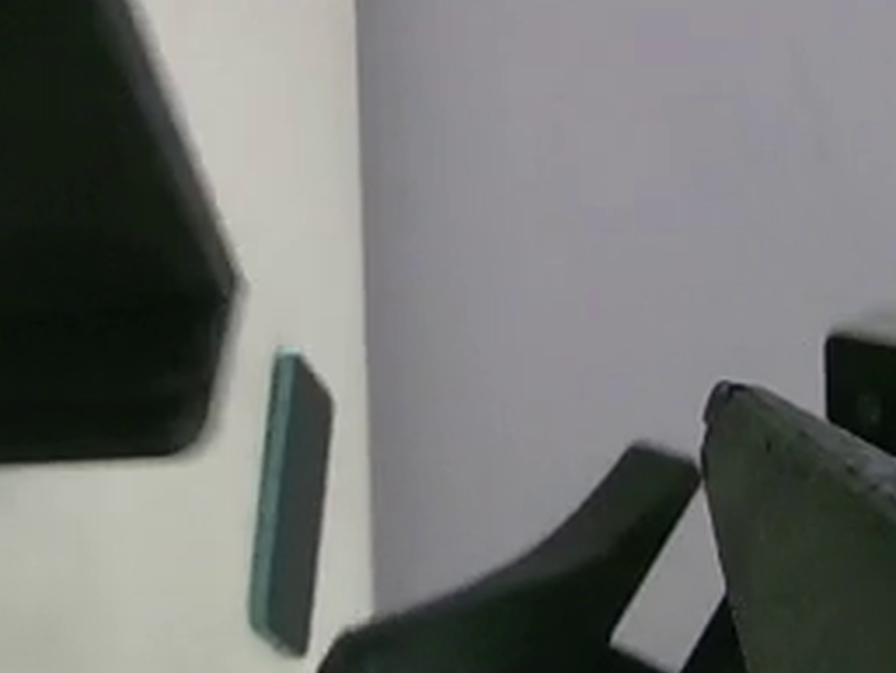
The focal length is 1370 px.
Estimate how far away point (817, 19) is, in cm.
86.3
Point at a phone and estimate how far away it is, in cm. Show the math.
Position in the image: (294, 458)
Edge pixels: (277, 645), (306, 357)
Apparent size = √((306 - 277)² + (645 - 357)²) = 289 px
True size ≈ 15.2 cm
Depth = focal length × true size / apparent size = 1370 × 15.2 / 289 = 72.1 cm
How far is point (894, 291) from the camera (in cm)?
82.5
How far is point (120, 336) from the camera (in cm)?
11.9
